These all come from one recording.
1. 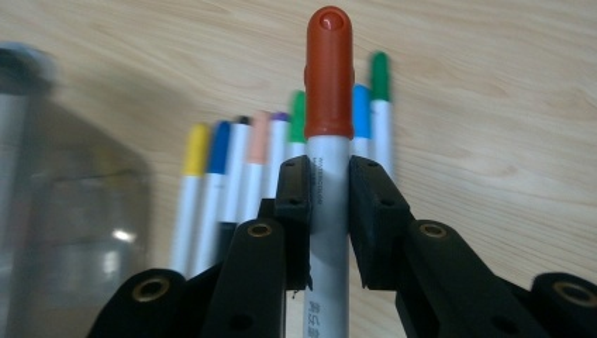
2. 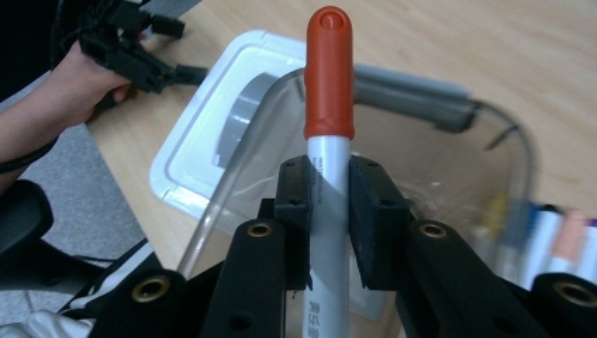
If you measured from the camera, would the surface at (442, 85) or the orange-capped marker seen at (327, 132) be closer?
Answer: The orange-capped marker seen at (327, 132)
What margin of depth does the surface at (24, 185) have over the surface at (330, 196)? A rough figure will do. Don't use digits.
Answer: Twenty-eight centimetres
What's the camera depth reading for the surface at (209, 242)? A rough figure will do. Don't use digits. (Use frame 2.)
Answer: Eighteen centimetres
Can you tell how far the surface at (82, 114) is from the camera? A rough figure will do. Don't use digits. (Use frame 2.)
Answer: Thirty-six centimetres
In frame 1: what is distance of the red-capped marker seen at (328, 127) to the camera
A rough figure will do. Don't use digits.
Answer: Ten centimetres
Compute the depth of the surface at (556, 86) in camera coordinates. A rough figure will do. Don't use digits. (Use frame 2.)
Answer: Thirty-one centimetres
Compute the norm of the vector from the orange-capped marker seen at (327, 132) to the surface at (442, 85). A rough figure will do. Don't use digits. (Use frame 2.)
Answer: Fourteen centimetres
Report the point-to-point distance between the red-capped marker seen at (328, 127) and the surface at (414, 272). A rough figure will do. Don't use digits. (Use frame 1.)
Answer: Five centimetres
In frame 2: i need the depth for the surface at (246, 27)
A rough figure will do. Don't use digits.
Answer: Forty-one centimetres
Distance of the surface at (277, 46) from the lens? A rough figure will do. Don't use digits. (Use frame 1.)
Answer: Twenty-eight centimetres
